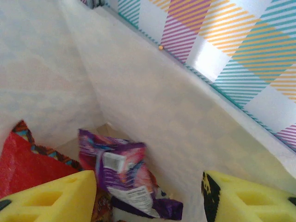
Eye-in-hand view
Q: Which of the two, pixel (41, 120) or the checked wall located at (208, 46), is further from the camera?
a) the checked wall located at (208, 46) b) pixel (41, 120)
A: a
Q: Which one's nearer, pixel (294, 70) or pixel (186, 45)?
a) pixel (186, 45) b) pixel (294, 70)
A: b
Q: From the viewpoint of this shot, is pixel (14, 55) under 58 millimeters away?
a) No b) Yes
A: a
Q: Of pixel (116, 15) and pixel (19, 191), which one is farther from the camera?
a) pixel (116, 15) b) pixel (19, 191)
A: a
